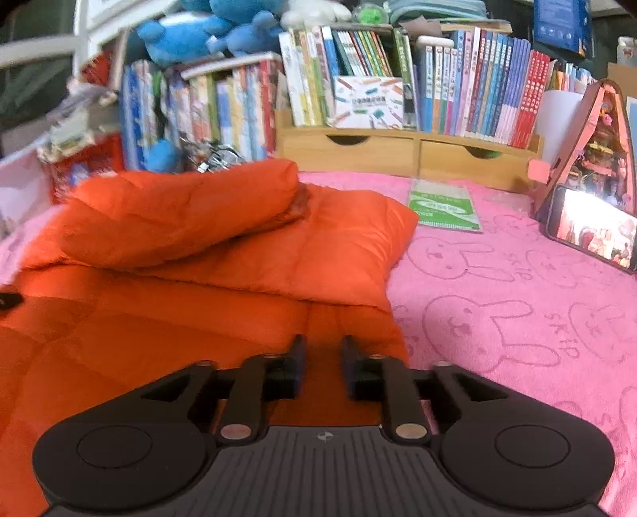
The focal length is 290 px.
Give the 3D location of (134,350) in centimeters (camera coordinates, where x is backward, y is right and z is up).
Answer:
(-14.3, -11.1, -4.5)

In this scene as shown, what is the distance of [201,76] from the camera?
18.15 inches

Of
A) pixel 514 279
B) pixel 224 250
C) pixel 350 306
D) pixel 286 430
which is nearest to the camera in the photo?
pixel 286 430

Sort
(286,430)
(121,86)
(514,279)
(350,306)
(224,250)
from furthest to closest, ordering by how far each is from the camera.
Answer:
(121,86)
(514,279)
(224,250)
(350,306)
(286,430)

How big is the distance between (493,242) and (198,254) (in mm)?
299

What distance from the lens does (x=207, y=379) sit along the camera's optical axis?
76 mm

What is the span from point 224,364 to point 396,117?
46.6 centimetres

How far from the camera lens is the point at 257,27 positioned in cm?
40.4

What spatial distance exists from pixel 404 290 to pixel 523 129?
469mm

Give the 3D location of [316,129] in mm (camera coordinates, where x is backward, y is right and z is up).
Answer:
(-479, -15, 251)

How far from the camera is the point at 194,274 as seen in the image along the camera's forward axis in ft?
0.622

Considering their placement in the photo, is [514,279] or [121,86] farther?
[121,86]

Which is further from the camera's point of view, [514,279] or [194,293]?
[514,279]

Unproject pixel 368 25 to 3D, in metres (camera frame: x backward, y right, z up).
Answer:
(-0.406, 0.081, 0.462)

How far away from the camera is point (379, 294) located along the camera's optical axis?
0.170m

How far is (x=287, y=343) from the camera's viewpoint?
0.157 metres

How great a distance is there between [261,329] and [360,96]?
1.420ft

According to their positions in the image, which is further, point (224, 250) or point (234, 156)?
point (234, 156)

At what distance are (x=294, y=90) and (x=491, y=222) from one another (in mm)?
429

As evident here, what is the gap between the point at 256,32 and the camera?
41.4 centimetres

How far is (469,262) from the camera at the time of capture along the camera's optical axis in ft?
0.859

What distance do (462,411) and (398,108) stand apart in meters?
0.493

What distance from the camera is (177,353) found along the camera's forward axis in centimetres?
14.5
